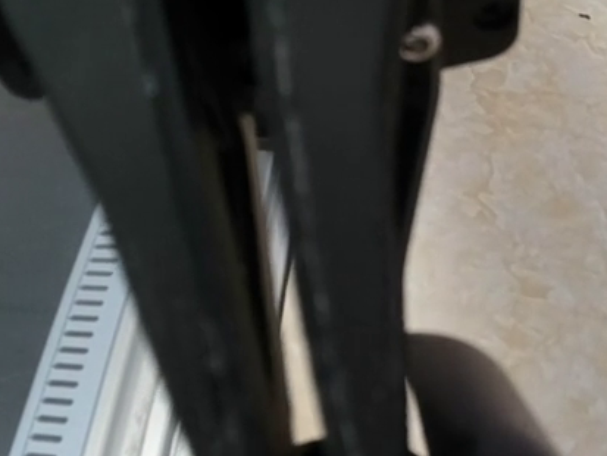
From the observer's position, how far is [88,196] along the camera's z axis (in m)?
0.491

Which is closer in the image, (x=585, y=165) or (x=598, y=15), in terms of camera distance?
(x=585, y=165)

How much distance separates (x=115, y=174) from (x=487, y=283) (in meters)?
0.374

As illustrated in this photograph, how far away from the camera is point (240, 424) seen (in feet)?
0.235

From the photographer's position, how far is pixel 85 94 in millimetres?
71

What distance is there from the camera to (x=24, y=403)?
0.385m

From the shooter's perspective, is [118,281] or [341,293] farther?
[118,281]

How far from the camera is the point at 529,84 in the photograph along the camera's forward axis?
0.545 metres

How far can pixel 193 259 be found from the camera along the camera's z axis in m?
0.070

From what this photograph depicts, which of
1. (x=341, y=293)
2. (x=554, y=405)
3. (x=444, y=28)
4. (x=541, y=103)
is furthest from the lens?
(x=541, y=103)

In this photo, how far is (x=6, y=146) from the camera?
0.533m

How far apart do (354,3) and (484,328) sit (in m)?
0.354

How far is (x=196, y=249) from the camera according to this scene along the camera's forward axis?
0.070 m

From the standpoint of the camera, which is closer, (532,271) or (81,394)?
(81,394)

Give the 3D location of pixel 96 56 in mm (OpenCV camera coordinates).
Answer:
(-20, -17, 71)

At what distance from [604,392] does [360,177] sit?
348 mm

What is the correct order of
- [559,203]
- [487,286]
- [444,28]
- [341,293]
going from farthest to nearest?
[559,203] > [487,286] > [444,28] > [341,293]

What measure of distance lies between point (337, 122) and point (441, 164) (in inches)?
17.05

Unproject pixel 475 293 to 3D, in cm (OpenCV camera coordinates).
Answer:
(9.7, 3.7, 41.7)

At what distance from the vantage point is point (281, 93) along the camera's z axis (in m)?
0.069

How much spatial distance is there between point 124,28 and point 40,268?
0.409 metres

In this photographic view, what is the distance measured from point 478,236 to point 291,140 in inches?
15.48

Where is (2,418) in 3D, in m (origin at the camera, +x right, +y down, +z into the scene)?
(-0.160, 0.102, 0.380)
